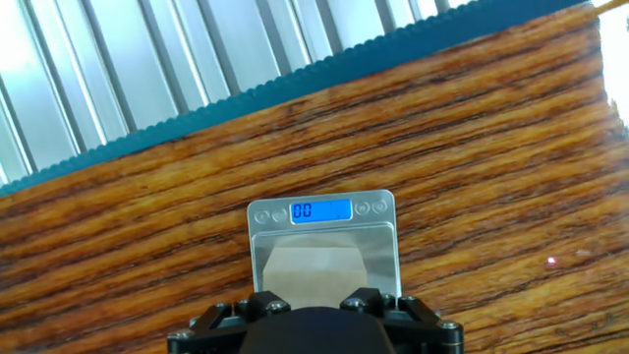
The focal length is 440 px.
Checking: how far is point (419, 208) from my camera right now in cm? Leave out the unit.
32.9
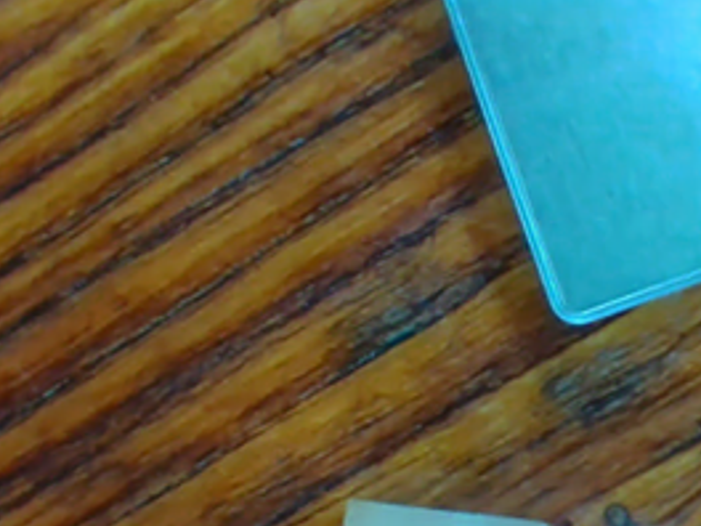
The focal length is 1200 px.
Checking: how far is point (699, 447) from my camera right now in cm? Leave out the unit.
34.6
